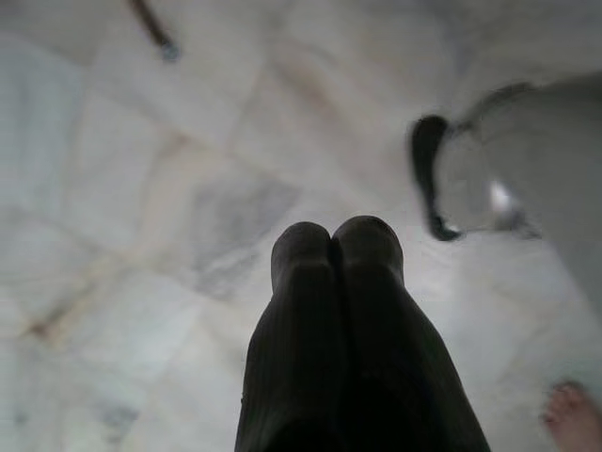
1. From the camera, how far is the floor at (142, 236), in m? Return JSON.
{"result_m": 0.666}
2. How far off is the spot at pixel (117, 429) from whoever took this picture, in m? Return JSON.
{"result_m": 0.784}
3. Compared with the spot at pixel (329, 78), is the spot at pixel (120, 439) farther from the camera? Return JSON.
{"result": true}
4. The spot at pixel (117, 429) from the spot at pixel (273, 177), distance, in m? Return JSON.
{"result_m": 0.623}
